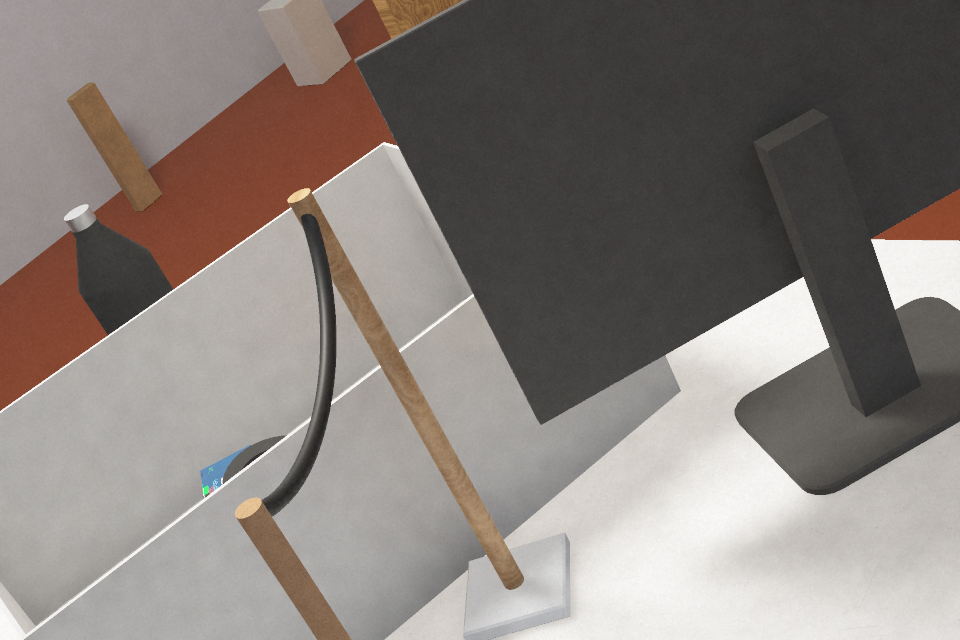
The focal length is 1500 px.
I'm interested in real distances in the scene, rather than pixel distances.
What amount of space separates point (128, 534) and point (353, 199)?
434 millimetres

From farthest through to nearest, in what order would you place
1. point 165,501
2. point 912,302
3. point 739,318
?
point 165,501, point 739,318, point 912,302

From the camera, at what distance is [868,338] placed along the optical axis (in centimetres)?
124.0

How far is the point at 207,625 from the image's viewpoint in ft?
3.992

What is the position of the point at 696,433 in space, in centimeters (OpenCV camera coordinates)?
(19.8, 10.4, 136.8)

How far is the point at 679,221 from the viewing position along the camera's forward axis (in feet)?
3.857

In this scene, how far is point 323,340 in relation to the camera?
41.06 inches

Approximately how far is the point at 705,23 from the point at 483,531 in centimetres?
44.7

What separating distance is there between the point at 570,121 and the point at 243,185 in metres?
3.140

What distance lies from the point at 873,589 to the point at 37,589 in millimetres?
873

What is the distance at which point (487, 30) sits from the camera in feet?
3.509

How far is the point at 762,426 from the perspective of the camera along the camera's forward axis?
51.95 inches

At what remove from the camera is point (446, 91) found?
3.539 feet

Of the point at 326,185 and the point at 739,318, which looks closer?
the point at 739,318

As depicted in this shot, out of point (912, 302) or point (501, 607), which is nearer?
point (501, 607)

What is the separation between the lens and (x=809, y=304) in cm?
145.9

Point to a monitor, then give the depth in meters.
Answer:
[694,195], 1.170 meters

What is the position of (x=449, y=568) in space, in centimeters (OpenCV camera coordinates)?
(-2.7, 22.1, 133.4)
